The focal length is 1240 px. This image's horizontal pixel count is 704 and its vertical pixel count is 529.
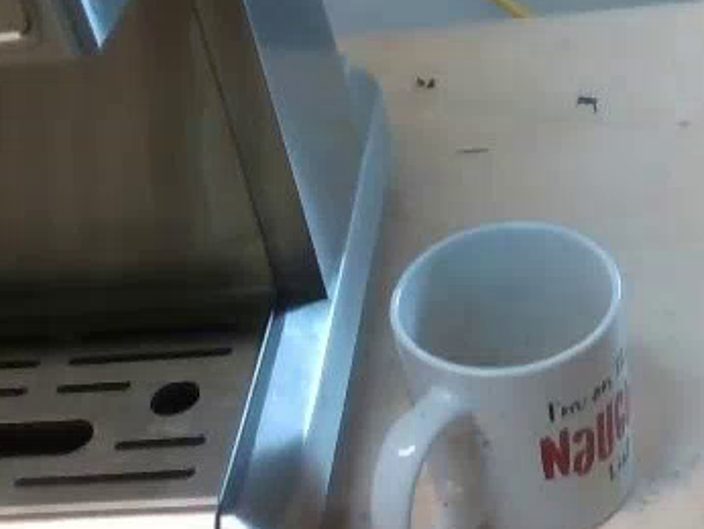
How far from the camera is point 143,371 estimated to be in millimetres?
494

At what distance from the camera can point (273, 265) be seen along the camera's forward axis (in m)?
0.508

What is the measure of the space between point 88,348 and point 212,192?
8.3 cm

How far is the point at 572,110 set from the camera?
0.683 m

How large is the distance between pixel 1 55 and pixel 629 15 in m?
0.497

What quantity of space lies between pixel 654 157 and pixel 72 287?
297 mm

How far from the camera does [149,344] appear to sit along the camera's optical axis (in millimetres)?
506

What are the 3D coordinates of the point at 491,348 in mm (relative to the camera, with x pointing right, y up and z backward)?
(55, -33, -487)

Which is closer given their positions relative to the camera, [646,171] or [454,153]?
[646,171]

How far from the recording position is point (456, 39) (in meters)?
0.767

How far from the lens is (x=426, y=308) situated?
0.456 meters

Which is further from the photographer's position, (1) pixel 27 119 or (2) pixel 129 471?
(1) pixel 27 119

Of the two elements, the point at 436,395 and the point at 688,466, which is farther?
the point at 688,466

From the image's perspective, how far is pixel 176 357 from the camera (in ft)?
1.632

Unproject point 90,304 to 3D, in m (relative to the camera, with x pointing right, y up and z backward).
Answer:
(-0.108, -0.017, -0.531)

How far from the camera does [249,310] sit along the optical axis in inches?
20.10

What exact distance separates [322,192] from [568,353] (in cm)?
15.5

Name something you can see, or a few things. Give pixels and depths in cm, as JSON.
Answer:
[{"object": "white mug", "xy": [511, 389], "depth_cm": 40.3}]
